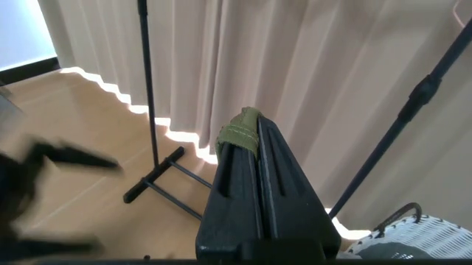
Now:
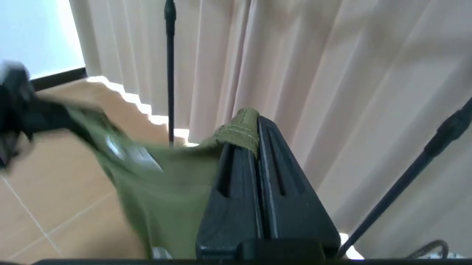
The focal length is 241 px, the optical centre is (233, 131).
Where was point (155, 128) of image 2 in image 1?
[136, 117]
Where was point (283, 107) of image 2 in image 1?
[264, 87]
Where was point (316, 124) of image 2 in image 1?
[297, 103]
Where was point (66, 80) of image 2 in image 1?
[37, 73]
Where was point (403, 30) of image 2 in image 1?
[375, 2]
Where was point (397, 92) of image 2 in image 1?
[373, 65]
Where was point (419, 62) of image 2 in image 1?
[392, 34]
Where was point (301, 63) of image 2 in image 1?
[279, 41]
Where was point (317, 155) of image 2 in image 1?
[299, 134]
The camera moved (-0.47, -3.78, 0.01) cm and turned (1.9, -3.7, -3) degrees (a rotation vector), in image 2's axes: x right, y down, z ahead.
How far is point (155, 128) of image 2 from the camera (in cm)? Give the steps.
Match in image 1: (136, 117)
Lens distortion: small
With the camera's turn undone = (136, 117) rotated by (-1.9, 3.7, 3) degrees = (154, 121)
Parallax in y = 121 - 128 = -7 px, too small to triangulate
Depth by eye ≈ 134.8 cm
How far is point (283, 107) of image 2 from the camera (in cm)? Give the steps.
Match in image 1: (264, 87)
Lens distortion: small
With the camera's turn undone = (264, 87) rotated by (-1.9, 3.7, 3) degrees = (282, 97)
Parallax in y = 97 - 107 = -10 px
Pixels from centre = 97 - 131 = -34 px
Depth = (focal length · move down - pixels from centre · move ahead) / parallax = (241 · (-3.78) - (-34) · 0.01) / (-10) = (-910.98 - (-0.34)) / (-10) = -910.64 / (-10) = 91.1 cm
